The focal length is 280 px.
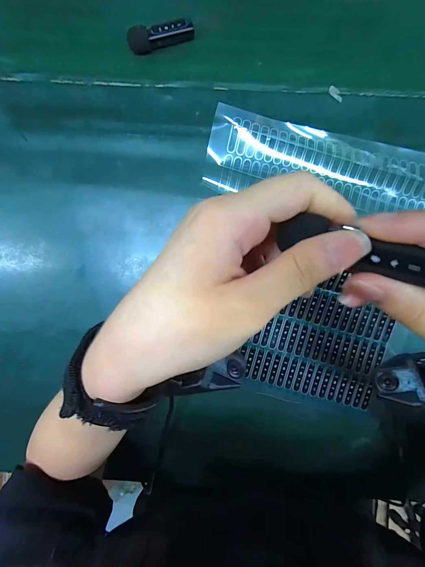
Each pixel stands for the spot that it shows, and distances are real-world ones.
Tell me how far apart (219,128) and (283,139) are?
6.0cm

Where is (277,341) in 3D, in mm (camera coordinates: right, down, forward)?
(67, 59, 289)

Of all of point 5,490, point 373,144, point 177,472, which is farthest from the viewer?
point 177,472

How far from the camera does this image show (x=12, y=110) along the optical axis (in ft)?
0.90

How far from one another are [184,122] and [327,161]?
0.465 feet

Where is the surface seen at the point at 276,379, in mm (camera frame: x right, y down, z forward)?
(66, 100, 291)

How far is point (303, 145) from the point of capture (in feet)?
0.85

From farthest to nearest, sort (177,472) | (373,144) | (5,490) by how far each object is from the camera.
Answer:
(177,472) → (373,144) → (5,490)

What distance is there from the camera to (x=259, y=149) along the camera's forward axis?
26.3cm

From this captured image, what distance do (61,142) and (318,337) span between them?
323 millimetres

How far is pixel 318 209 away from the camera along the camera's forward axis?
0.11 m

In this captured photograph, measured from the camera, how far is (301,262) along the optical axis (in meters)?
0.10

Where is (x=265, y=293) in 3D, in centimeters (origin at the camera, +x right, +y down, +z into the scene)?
(1.9, 0.4, 10.0)

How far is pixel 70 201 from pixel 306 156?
0.774 feet

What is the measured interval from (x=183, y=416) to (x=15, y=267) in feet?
0.76

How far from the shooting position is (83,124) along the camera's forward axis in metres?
0.28

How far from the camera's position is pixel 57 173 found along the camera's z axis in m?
0.28

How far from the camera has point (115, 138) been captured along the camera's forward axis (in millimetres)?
281

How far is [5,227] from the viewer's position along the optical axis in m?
0.28

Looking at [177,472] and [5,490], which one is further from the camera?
[177,472]

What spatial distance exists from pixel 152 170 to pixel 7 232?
15.9 centimetres

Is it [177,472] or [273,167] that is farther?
[177,472]
